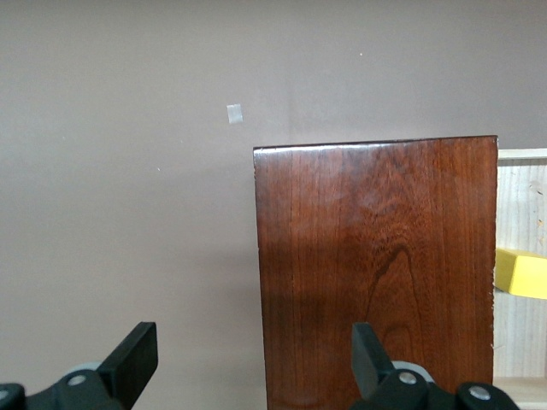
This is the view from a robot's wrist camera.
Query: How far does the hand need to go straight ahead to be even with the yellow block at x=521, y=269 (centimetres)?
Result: Still 22.7 centimetres.
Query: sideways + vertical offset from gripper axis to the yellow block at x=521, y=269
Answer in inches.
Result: Shift 12.0 inches right and 1.2 inches down.
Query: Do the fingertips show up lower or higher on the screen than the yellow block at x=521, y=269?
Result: The fingertips are lower in the image.
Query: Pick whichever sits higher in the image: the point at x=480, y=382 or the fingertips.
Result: In the image, the fingertips appear higher than the point at x=480, y=382.
